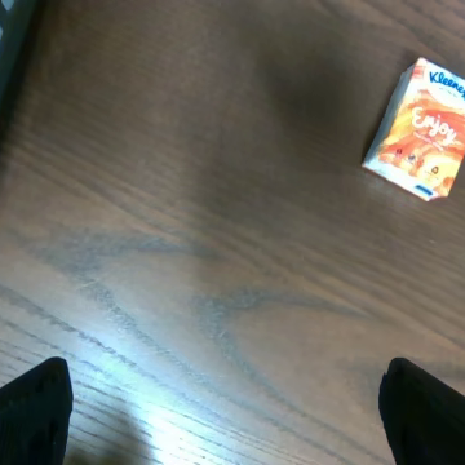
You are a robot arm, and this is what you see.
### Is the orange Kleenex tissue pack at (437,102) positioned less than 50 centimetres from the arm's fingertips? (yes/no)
Yes

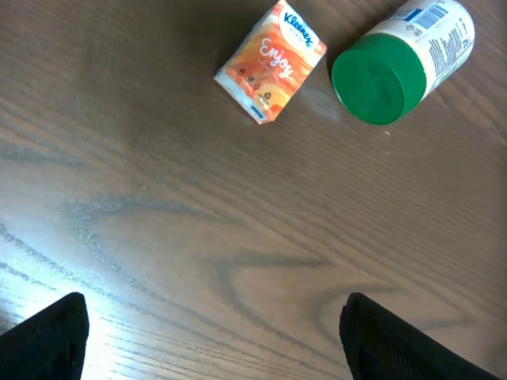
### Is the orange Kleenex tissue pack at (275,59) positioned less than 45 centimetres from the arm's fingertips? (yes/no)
Yes

